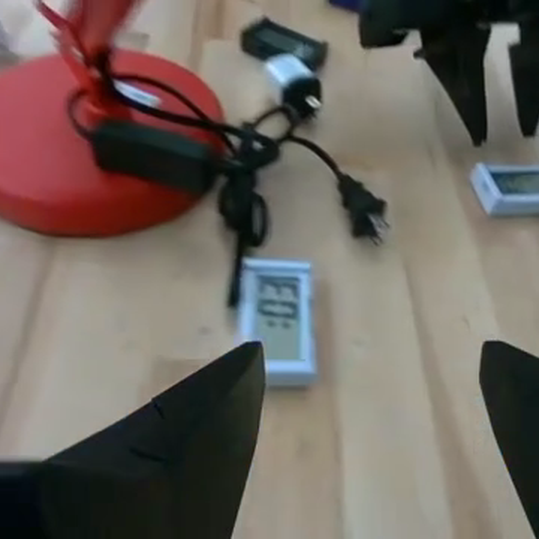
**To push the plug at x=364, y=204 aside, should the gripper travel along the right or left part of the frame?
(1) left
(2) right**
(2)

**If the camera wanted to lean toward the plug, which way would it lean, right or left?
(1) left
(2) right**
(2)

